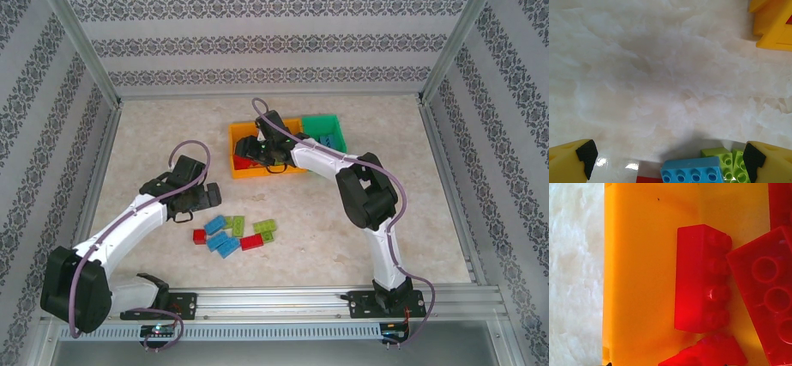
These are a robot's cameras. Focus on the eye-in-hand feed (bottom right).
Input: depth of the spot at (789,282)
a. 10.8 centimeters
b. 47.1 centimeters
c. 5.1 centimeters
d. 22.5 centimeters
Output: a
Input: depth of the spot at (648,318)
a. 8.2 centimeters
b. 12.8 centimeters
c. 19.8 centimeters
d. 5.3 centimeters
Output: b
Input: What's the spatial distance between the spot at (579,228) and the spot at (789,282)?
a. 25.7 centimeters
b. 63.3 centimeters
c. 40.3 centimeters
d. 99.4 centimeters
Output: a
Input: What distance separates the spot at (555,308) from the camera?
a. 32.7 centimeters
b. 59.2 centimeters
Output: a
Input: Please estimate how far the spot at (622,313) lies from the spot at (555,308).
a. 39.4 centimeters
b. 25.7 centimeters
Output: b
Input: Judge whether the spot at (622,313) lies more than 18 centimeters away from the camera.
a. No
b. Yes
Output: a
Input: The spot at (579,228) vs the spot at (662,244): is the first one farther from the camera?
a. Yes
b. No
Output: a
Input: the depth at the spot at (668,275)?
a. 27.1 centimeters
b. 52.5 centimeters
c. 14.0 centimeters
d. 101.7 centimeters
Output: c
